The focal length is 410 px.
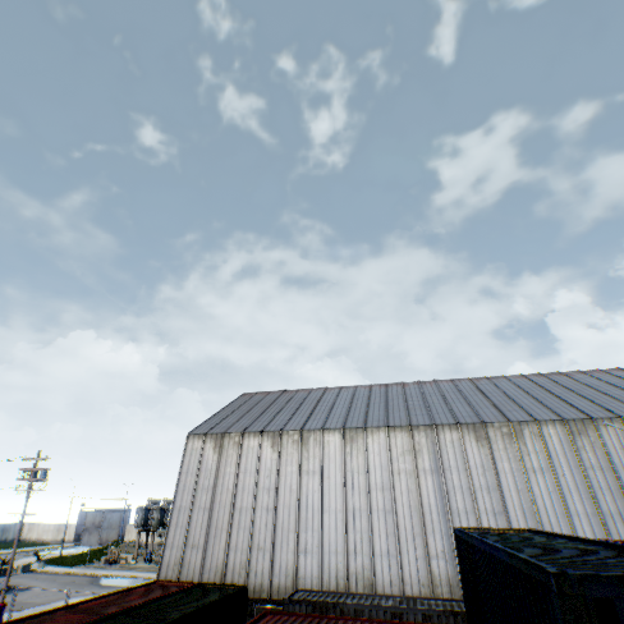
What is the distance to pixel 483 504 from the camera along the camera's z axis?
2370 centimetres

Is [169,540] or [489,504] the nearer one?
[489,504]

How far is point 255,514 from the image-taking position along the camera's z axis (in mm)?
25547

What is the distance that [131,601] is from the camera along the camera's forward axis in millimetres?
16831

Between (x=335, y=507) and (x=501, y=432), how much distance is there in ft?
36.0

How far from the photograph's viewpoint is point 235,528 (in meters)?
25.2

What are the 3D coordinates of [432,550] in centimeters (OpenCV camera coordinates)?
(634, 1294, 2279)

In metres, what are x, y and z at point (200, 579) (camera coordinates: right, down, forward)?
(-6.77, 16.02, 23.85)

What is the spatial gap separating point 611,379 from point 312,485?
81.2ft

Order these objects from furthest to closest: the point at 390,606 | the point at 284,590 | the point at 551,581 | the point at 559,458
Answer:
1. the point at 559,458
2. the point at 284,590
3. the point at 390,606
4. the point at 551,581

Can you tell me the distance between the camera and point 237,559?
24.2m

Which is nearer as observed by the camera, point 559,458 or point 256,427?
point 559,458

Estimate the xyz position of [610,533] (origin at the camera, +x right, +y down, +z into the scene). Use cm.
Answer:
(1471, 1116, 2194)

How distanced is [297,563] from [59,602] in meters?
20.1

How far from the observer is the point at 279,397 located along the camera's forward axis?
128ft

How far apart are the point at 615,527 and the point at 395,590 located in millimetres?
11438

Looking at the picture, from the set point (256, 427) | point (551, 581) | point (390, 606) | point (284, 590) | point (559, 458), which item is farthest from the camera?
point (256, 427)

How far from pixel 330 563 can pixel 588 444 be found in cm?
1601

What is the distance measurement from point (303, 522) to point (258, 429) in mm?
7164

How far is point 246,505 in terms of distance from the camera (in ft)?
85.3

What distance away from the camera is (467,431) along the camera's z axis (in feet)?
86.3

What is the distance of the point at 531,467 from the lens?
24429 mm

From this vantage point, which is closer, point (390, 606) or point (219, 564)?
point (390, 606)
